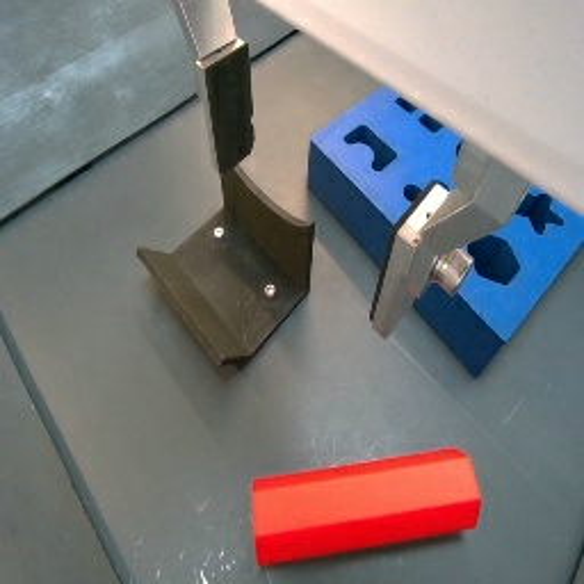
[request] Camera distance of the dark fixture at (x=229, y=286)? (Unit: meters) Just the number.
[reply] 0.338
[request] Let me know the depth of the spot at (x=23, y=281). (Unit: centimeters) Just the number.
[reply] 34.7
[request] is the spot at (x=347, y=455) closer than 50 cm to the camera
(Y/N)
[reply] Y
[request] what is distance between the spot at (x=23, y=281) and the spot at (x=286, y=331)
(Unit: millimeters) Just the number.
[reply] 261
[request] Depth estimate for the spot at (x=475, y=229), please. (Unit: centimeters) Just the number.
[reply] 9.6
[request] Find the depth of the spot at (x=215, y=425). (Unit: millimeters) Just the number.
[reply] 288
